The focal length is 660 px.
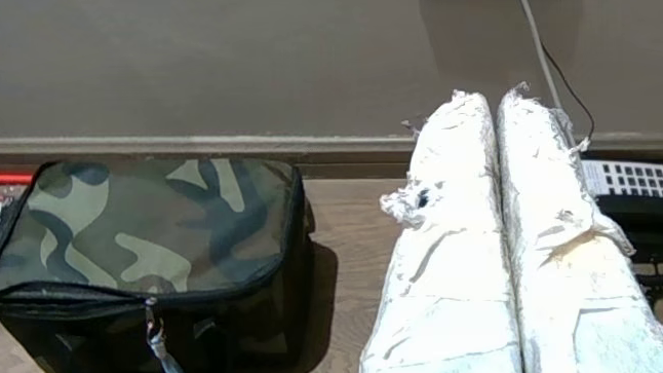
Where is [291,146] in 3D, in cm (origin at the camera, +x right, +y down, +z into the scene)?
(-5.4, -6.0, 99.7)

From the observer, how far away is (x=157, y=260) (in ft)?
2.451

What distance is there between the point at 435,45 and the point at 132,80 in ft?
1.375

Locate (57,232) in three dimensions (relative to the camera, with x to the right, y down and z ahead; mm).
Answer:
(-296, 50, 786)

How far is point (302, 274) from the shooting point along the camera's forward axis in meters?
0.813

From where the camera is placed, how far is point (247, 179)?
31.52 inches

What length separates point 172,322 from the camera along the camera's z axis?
72.9 cm

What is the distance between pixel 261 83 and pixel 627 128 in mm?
526

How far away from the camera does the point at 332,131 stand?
97.9 centimetres

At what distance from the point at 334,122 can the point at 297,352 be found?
0.328 m

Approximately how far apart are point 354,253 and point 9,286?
0.409 meters

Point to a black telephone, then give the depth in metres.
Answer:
(649, 200), 0.833 metres

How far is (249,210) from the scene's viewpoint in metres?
0.772

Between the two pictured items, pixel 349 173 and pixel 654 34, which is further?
pixel 349 173

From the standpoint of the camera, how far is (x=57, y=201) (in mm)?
815

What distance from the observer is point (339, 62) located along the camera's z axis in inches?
34.73

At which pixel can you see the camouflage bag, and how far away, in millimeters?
(147, 225), 778 millimeters

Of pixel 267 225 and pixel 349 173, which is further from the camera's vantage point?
pixel 349 173
